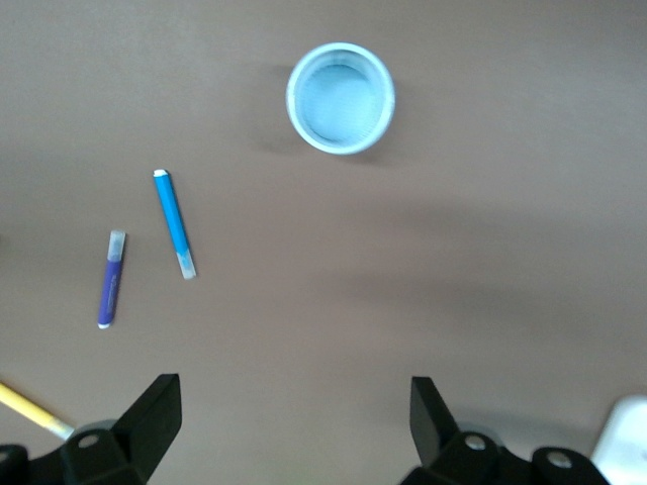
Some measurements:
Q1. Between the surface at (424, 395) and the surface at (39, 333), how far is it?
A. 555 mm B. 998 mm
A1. A

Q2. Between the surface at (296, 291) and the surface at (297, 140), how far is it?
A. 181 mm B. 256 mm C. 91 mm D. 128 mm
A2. A

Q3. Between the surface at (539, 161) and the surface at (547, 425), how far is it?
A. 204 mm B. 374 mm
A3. B

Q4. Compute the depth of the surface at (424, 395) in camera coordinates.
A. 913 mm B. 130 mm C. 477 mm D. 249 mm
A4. B

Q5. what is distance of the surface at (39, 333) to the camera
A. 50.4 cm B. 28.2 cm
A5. A

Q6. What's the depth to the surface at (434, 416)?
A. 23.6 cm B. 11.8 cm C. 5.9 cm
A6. B

